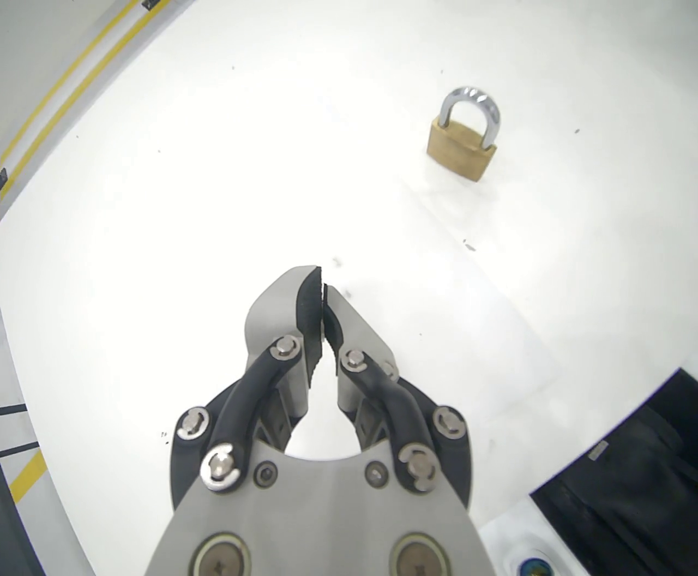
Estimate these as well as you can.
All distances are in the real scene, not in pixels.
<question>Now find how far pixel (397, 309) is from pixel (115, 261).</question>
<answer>about 0.280 m</answer>
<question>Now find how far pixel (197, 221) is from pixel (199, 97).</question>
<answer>about 0.143 m</answer>
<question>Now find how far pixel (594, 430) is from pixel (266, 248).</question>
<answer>about 0.259 m</answer>
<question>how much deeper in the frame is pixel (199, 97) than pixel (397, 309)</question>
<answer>about 0.080 m</answer>
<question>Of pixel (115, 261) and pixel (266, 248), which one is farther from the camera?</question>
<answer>pixel (115, 261)</answer>
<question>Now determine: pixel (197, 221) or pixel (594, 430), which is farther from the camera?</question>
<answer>pixel (197, 221)</answer>
